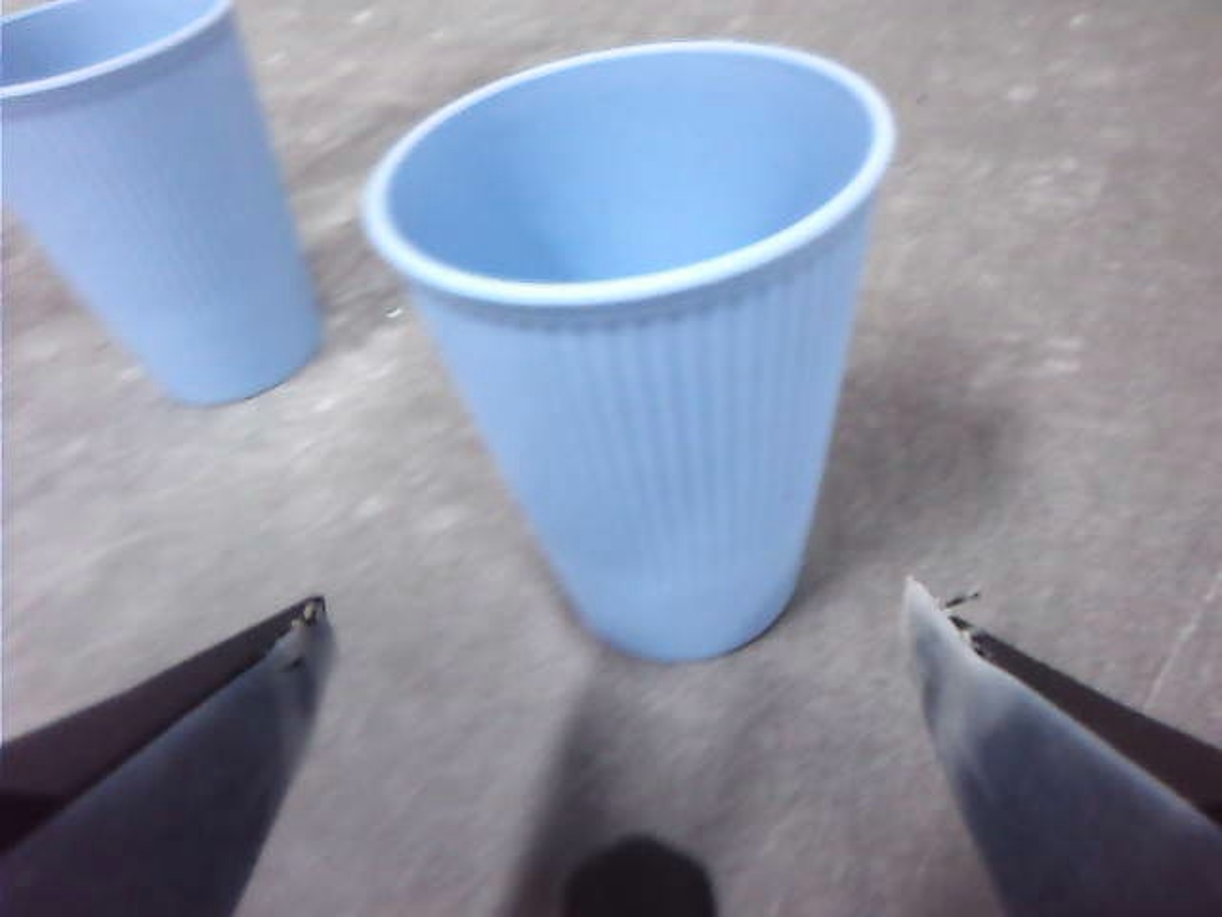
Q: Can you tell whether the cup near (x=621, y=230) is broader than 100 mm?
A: no
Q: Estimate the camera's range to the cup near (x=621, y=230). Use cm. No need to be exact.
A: I'd say 19 cm.
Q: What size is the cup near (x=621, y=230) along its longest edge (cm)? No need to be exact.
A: It measures roughly 10 cm.
